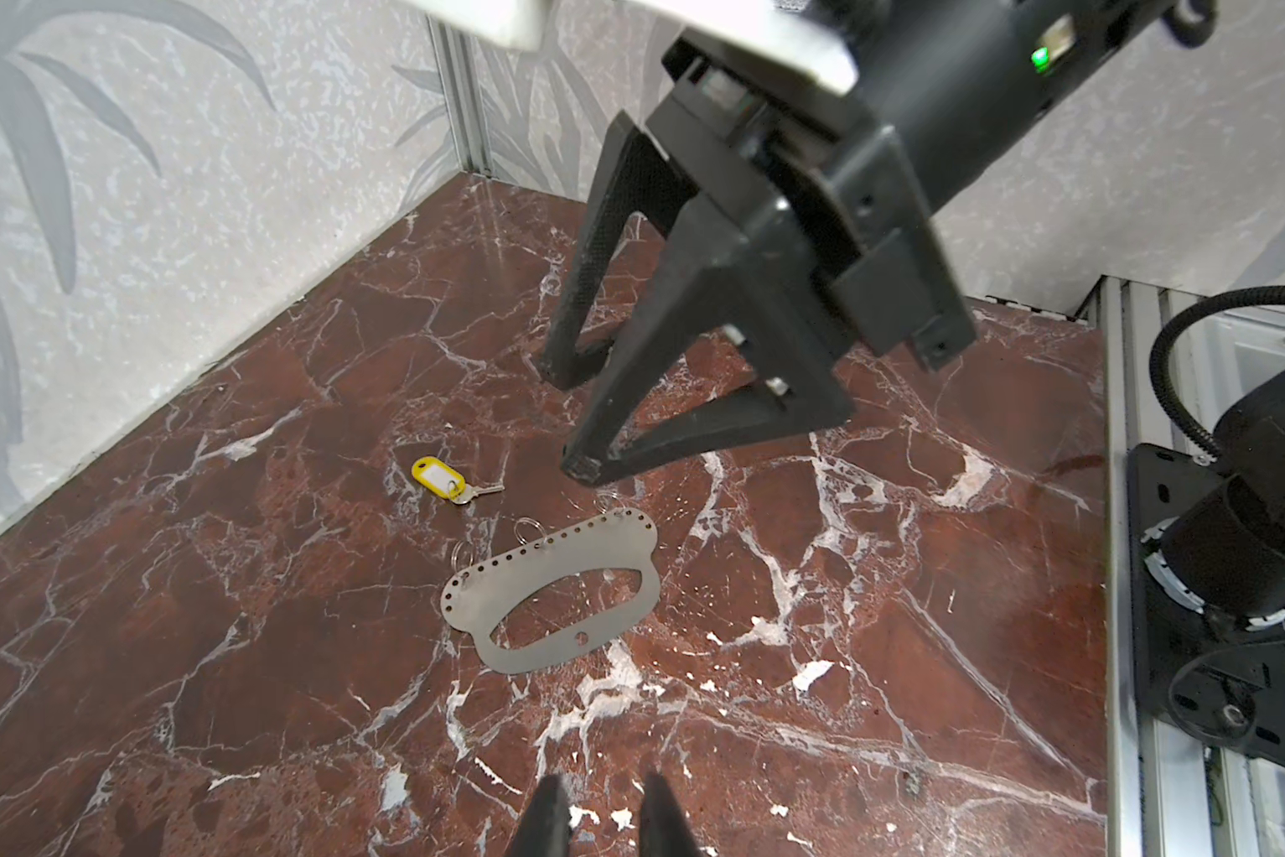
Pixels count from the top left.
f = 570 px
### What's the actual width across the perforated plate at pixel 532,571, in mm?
about 81 millimeters

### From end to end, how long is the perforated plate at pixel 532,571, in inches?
about 5.0 inches

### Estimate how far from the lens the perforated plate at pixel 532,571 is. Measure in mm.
about 381 millimeters

